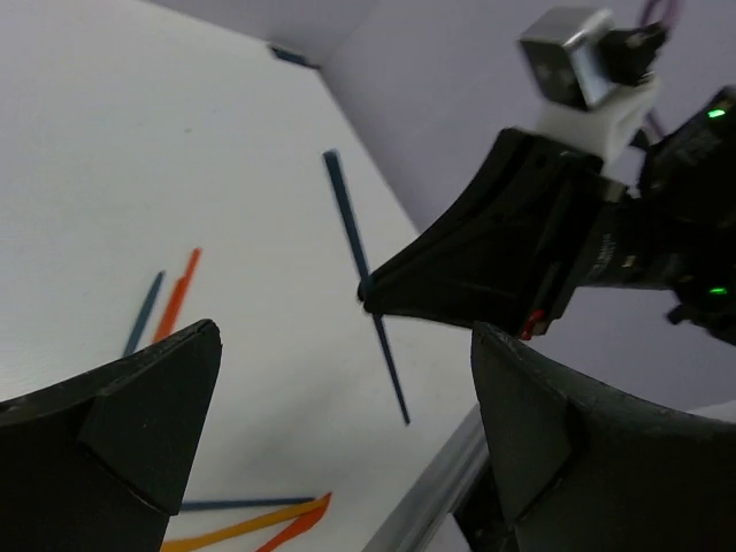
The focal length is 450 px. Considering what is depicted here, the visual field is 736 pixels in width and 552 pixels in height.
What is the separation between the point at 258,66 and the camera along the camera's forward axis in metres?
0.726

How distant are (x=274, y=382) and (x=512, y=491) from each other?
35.0cm

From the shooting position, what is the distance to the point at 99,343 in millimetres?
338

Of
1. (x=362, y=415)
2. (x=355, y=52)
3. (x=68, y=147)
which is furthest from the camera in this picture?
(x=355, y=52)

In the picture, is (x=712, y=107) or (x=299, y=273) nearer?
(x=712, y=107)

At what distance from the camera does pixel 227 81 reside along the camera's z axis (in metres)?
0.640

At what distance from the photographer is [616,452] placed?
0.207 feet

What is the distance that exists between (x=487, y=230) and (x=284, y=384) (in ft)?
0.937

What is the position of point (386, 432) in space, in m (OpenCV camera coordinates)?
(0.031, 0.171, 0.507)

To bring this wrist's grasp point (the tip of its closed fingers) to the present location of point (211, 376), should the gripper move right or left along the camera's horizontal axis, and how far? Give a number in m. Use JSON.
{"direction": "left", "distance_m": 0.041}

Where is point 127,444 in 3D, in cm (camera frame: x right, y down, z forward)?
(-4.7, 3.3, 9.1)

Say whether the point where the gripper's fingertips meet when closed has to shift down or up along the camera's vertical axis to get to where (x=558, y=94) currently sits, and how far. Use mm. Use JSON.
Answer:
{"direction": "up", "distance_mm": 112}

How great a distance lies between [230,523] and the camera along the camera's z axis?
0.339m

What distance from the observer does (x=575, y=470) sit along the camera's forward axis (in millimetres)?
76

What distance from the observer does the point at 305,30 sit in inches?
32.33

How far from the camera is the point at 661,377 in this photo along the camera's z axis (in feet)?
2.393

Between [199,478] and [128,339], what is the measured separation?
0.121m

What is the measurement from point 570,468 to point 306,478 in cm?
36.8

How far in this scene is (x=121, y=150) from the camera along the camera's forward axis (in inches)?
17.46

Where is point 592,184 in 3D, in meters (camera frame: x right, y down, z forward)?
(0.110, -0.045, 0.211)

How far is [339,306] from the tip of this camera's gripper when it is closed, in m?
0.410

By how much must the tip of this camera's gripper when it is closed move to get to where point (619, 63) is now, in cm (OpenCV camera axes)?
(12.2, -11.4, 5.1)

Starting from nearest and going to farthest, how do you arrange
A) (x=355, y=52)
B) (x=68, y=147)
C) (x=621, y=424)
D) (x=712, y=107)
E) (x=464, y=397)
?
(x=621, y=424) < (x=712, y=107) < (x=68, y=147) < (x=464, y=397) < (x=355, y=52)

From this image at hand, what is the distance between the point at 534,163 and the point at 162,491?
0.203 meters

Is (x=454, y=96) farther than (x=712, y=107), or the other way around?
(x=454, y=96)

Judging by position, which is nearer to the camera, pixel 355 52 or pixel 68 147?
pixel 68 147

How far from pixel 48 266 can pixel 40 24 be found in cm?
28.5
